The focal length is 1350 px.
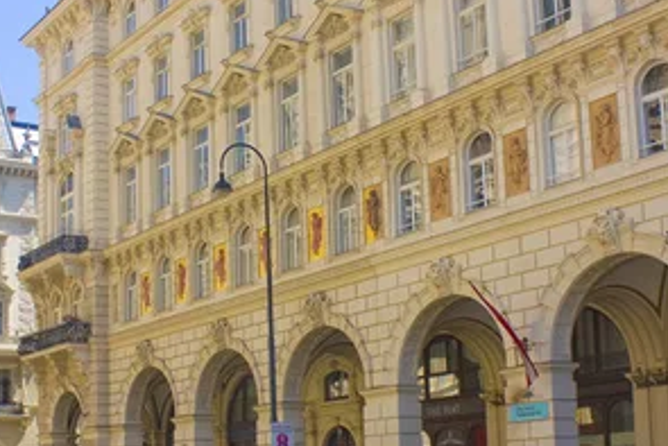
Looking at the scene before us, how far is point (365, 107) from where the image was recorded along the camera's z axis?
117ft

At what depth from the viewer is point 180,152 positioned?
45.2 metres

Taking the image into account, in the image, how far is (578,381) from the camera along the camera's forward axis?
3714 centimetres

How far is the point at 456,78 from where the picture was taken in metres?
32.6

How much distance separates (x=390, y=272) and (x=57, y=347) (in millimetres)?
19664

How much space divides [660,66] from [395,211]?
29.5 feet

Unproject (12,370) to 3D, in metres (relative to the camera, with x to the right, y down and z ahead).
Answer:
(-18.80, 8.61, 78.20)

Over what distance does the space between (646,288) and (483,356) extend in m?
6.40

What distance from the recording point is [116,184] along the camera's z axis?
49.8 metres

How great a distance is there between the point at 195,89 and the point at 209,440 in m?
11.4

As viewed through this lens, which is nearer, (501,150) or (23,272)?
(501,150)

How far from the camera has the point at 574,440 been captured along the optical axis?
1169 inches

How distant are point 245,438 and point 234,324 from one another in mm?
6743

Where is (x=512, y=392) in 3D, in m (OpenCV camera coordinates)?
(3.98, 3.78, 30.24)

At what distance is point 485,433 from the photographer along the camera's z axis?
3897 centimetres

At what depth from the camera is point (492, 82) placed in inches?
1217

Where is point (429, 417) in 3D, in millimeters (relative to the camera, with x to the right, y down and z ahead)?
(2875, 5905, 41067)

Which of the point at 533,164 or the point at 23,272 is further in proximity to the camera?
the point at 23,272

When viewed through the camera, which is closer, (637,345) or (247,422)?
(637,345)

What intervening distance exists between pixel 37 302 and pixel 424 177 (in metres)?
25.8

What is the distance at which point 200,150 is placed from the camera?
1751 inches

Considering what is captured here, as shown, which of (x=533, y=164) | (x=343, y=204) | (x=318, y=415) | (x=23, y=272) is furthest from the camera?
(x=23, y=272)

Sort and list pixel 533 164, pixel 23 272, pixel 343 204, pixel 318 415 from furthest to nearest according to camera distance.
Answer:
pixel 23 272
pixel 318 415
pixel 343 204
pixel 533 164
